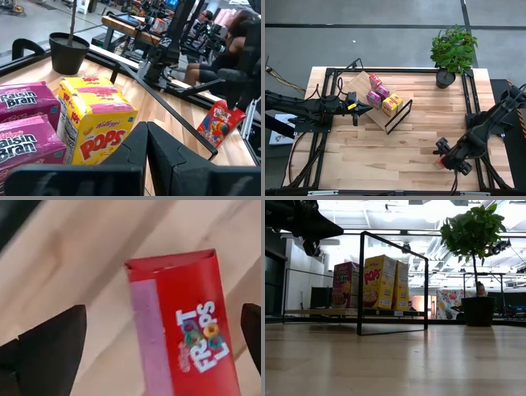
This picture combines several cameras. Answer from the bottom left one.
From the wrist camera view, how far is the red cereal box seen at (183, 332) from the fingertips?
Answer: My estimate: 1.0 cm.
